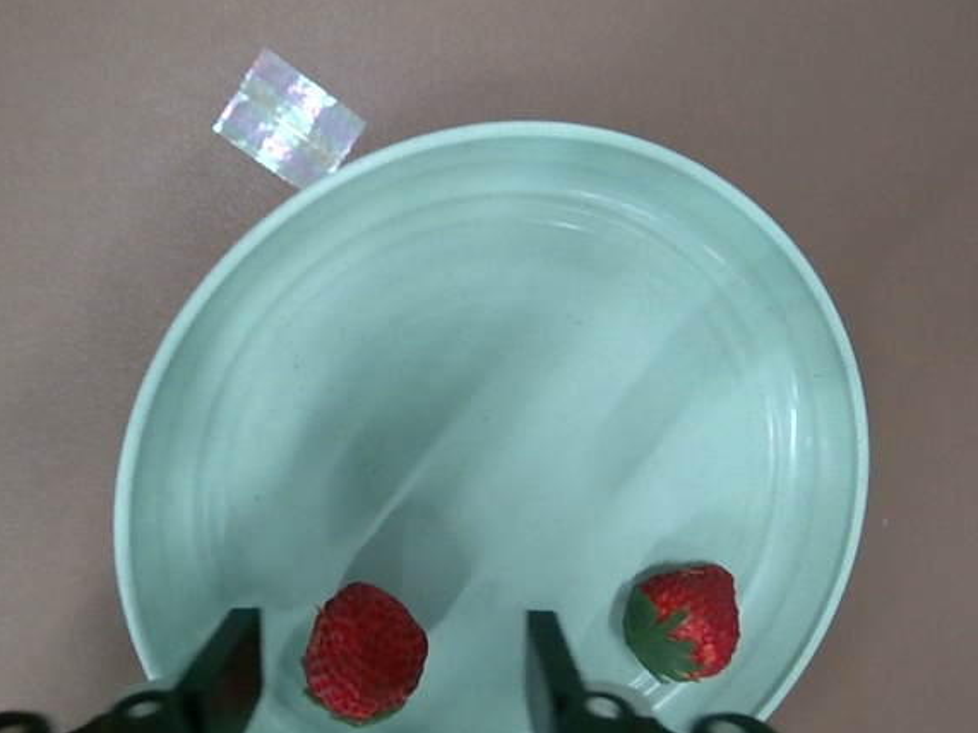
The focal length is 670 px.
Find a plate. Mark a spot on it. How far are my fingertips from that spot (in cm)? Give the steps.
Where the fingertips would meet: pixel (393, 640), depth: about 16.4 cm
Plate: pixel (533, 365), depth: about 18.2 cm
Forward = object depth - fingertip depth = 18.2 - 16.4 = 1.8 cm
Right of the fingertips: about 3.7 cm
Down from the fingertips: about -6.9 cm
Straight-line distance = sqrt(forward^2 + right^2 + down^2) = sqrt(1.8^2 + 3.7^2 + (-6.9)^2) = 8.0 cm
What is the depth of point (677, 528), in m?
0.200
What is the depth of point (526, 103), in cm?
17.2
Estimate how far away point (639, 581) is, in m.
0.201
